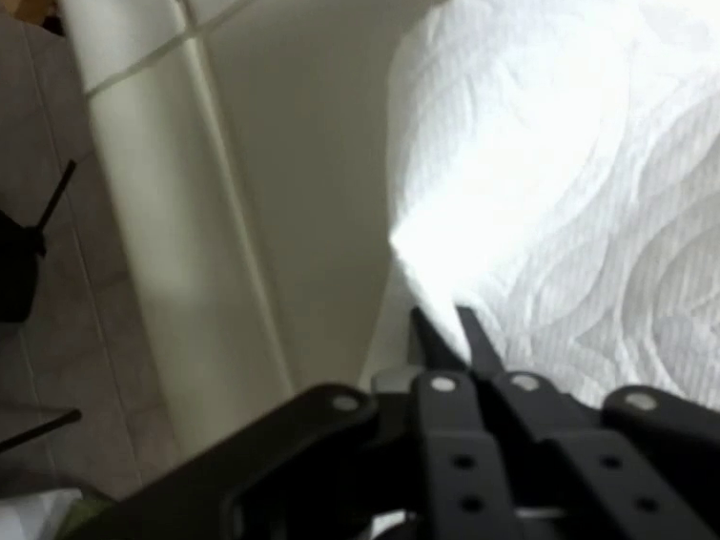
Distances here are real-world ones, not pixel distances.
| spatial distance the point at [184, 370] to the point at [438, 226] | 10.0 cm |
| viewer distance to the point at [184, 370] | 21.4 cm |
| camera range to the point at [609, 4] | 15.1 cm |
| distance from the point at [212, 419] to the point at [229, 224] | 6.0 cm |
